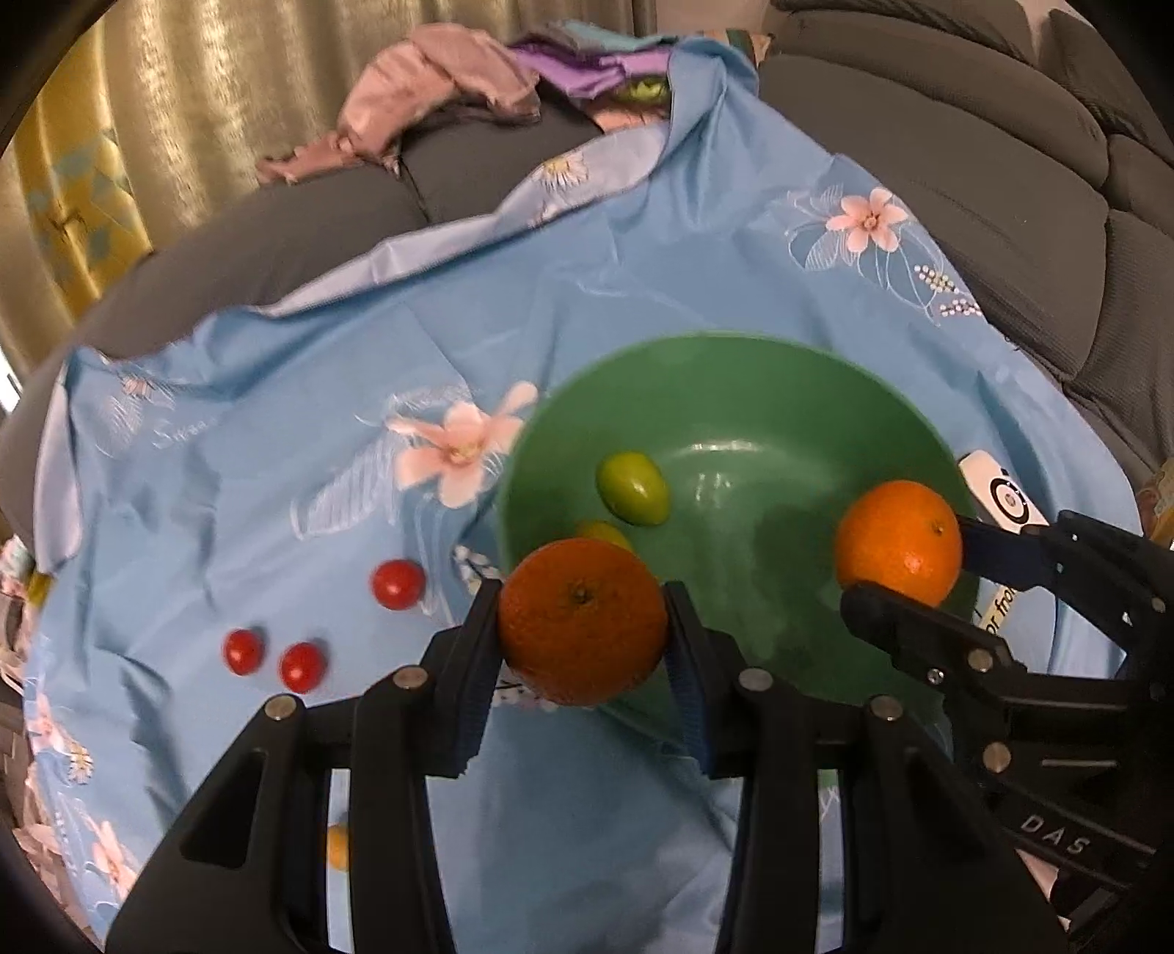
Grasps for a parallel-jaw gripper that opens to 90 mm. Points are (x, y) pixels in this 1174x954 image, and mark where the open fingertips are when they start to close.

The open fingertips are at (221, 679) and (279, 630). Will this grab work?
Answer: Yes

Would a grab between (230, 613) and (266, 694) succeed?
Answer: No

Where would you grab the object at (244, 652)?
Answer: [[237, 692], [262, 618]]

